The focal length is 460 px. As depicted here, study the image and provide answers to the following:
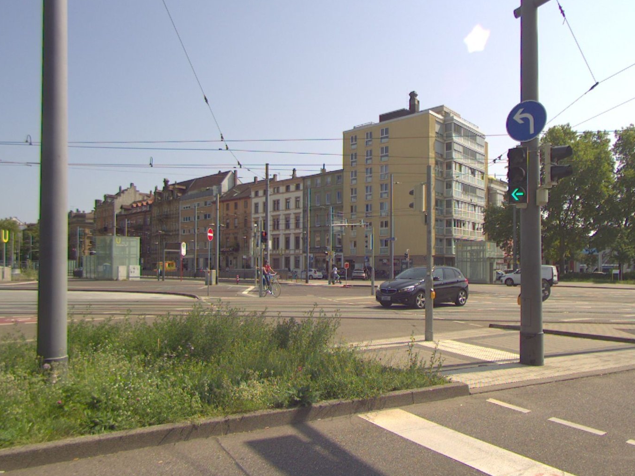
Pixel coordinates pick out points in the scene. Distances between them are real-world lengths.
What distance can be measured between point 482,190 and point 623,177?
2317 cm

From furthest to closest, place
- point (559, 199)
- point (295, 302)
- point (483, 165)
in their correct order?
1. point (483, 165)
2. point (559, 199)
3. point (295, 302)

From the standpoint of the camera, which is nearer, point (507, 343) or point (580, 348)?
point (580, 348)

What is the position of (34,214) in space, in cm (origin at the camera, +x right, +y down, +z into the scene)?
(-305, -24, 500)

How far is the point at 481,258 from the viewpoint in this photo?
47.1m

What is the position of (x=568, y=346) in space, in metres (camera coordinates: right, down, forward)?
(4.46, 1.85, 8.03)

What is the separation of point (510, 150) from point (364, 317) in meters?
7.10

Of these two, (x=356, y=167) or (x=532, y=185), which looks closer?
(x=532, y=185)

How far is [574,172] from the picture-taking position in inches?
2118

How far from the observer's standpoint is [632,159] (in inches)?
2333

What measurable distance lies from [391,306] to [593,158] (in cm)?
5025

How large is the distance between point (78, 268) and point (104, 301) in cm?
4524

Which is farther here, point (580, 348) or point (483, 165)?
point (483, 165)

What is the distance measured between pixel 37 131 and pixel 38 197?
0.67m

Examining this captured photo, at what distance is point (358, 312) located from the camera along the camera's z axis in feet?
45.2

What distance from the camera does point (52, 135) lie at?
201 inches

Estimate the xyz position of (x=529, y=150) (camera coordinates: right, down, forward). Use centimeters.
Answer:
(322, -128, 699)

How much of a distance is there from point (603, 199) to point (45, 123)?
6346cm

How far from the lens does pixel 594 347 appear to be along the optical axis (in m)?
7.97

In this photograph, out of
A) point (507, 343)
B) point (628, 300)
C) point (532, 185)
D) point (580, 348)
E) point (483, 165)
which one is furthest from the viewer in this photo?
point (483, 165)

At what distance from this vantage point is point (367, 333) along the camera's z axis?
9914 mm

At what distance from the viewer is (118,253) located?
4551 centimetres

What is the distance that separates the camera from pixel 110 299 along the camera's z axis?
18.3 m
